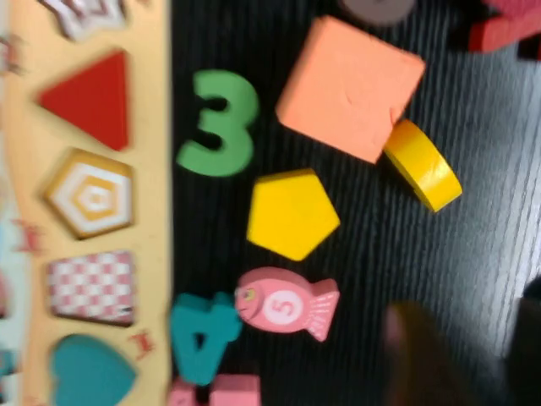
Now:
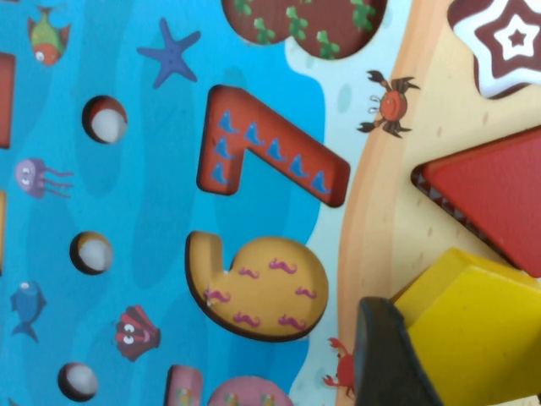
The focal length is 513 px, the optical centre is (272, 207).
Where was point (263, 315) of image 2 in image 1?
out of view
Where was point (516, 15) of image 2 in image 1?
out of view
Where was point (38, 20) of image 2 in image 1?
out of view
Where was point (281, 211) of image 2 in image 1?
out of view
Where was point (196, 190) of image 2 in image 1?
out of view
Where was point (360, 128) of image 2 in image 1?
out of view
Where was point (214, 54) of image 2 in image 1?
out of view
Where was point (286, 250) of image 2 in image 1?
out of view
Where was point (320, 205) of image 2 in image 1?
out of view
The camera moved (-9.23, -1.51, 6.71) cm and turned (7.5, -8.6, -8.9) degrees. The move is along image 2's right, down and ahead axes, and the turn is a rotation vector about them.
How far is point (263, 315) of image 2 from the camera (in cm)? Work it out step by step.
Same point in image 1: out of view, so can't triangulate
Depth by eye ≈ 13.6 cm
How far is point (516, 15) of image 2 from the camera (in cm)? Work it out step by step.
Same point in image 1: out of view, so can't triangulate
Depth by eye ≈ 11.7 cm
